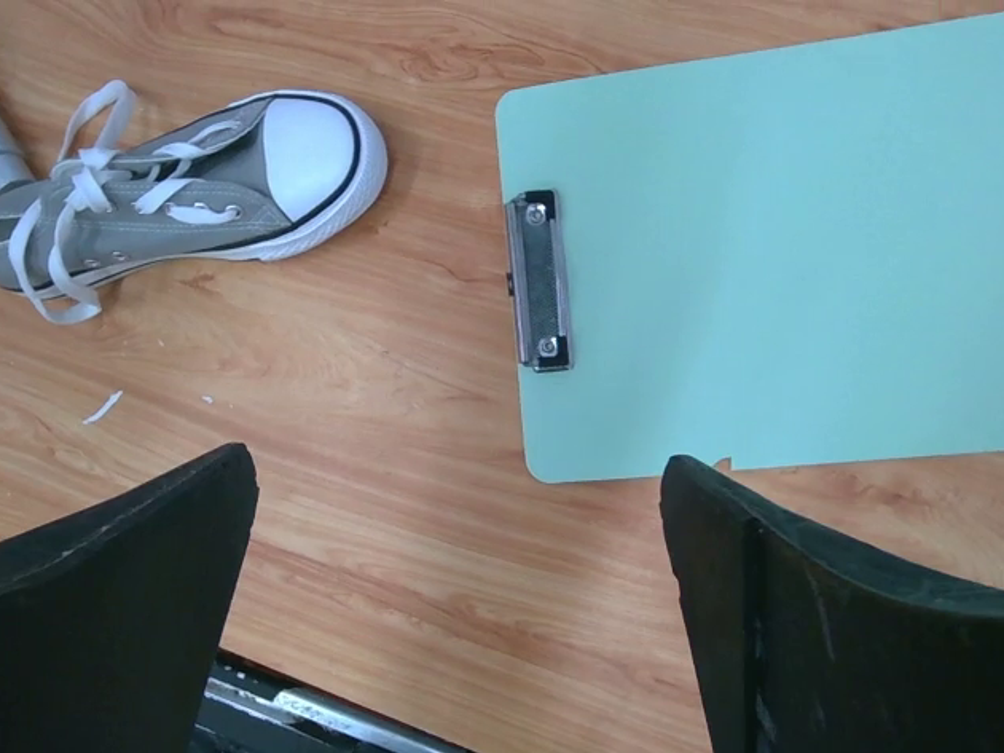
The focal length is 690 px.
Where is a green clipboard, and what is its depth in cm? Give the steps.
Position in the image: (853, 259)
Endpoints: (813, 45), (850, 460)
Apparent size = sqrt((850 - 813)^2 + (460 - 45)^2) = 417 px
Physical size: about 21.7 cm
Depth = focal length * physical size / apparent size = 690 * 21.7 / 417 = 35.9 cm
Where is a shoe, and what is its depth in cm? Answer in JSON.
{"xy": [252, 182], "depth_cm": 35.7}
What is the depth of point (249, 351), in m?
0.406
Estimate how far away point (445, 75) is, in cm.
39.0
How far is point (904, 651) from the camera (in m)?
0.060
